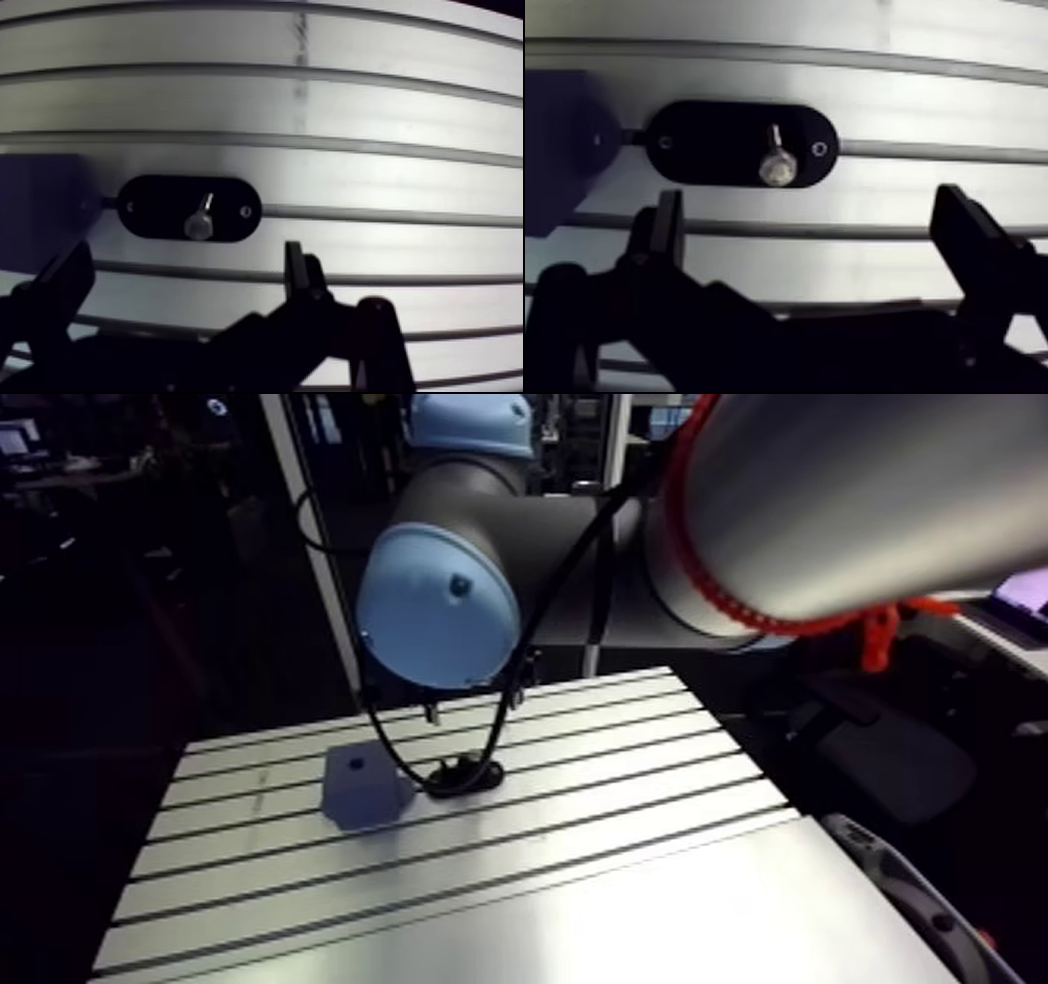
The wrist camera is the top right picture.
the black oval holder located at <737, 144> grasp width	4 centimeters.
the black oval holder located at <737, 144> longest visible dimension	11 centimeters.
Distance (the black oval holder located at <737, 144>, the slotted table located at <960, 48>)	14 centimeters.
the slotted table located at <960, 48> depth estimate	28 centimeters.
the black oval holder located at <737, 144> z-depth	28 centimeters.
